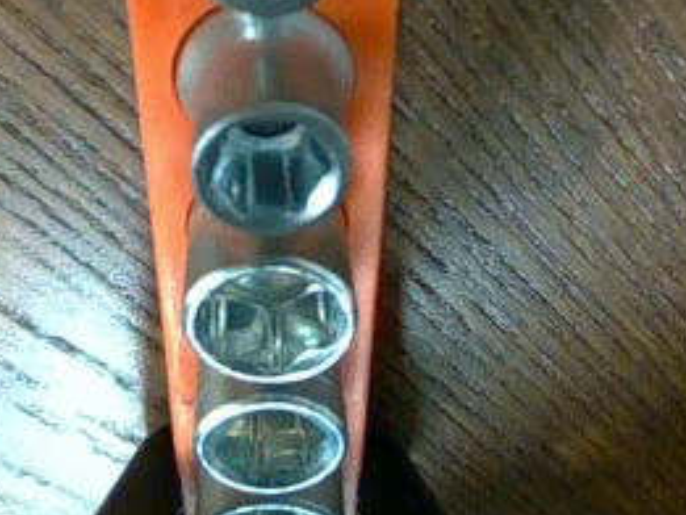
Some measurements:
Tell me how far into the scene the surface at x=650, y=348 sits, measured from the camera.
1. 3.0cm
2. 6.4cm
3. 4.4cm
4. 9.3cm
4
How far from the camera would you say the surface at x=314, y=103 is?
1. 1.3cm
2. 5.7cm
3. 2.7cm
2
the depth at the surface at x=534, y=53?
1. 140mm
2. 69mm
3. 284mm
2
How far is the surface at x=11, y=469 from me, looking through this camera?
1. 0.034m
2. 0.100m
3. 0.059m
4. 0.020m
2
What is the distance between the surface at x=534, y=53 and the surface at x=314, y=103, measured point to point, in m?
0.022m
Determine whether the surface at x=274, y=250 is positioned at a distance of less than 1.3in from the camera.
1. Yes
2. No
2
